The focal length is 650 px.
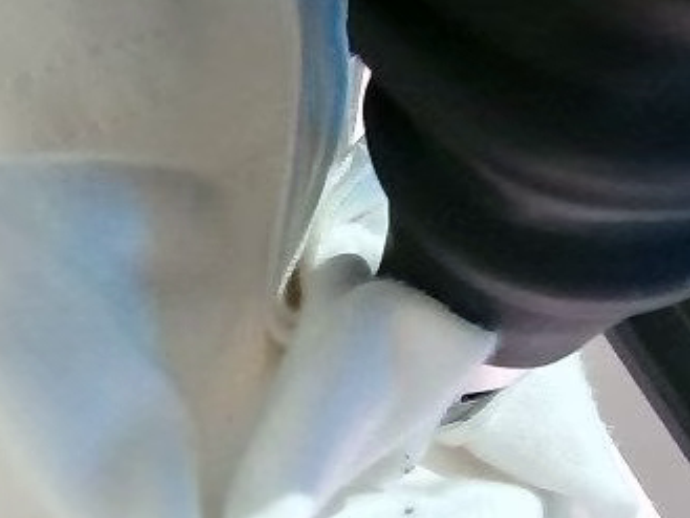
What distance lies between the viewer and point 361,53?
0.07 m

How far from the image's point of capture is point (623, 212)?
0.07 meters

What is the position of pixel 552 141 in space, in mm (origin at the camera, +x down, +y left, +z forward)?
(-10, -17, 61)

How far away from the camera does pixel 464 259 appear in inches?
3.22

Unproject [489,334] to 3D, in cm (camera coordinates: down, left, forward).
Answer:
(1.0, -1.9, 9.0)

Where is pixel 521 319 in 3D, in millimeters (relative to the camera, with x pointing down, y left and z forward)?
(8, -23, 90)

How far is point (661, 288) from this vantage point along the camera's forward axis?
80 millimetres

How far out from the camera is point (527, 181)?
6.6 centimetres

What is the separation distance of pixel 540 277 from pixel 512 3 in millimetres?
34

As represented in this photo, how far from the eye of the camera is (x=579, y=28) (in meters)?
0.05

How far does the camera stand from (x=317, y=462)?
3.52 inches

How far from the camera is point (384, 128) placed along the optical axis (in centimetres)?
7.9

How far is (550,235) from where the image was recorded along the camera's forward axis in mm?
78
